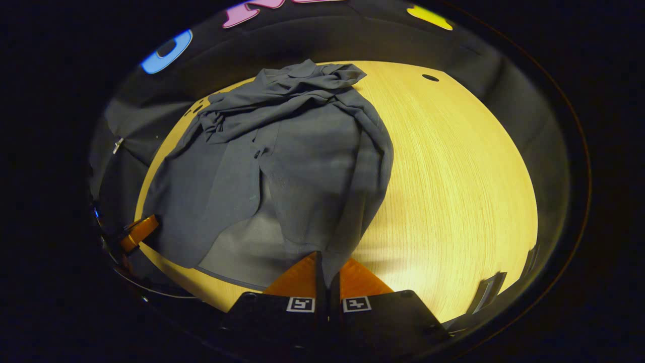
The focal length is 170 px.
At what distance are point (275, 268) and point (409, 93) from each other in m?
0.427

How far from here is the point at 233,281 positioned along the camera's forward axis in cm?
15.1

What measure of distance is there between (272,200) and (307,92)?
229 mm

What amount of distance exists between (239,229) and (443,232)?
0.248 metres

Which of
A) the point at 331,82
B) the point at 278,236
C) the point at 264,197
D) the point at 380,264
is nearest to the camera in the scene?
the point at 380,264

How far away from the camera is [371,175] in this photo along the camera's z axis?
0.184 m

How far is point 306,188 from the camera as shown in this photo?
0.622ft

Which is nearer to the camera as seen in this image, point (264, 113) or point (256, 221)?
point (256, 221)

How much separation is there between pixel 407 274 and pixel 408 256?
0.075 ft

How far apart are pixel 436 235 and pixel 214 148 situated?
1.270 ft

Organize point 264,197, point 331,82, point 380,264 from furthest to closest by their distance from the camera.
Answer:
point 331,82, point 264,197, point 380,264

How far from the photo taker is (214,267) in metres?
0.160

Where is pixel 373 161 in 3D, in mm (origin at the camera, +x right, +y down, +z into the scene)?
(62, -34, 192)

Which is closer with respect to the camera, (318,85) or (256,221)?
(256,221)

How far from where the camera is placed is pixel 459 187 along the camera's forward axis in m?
0.158

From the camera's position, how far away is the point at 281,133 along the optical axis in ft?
0.778

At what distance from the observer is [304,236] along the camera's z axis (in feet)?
0.533

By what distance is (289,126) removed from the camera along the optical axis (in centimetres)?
24.1

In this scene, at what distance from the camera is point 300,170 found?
0.668 ft

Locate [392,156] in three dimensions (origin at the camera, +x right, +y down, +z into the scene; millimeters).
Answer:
(88, -43, 189)

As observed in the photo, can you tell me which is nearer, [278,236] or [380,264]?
[380,264]

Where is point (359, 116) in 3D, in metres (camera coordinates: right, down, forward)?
(0.056, -0.122, 0.225)
